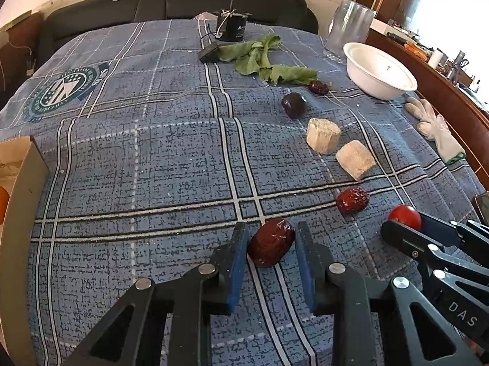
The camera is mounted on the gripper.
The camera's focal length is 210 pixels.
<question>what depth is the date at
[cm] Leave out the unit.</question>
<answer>11.3</answer>
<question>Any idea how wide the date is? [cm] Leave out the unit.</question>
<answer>2.1</answer>
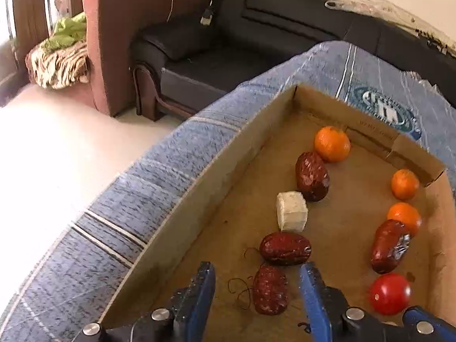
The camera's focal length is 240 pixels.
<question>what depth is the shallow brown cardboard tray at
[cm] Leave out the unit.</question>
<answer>13.6</answer>
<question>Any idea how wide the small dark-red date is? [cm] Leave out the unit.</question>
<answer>2.0</answer>
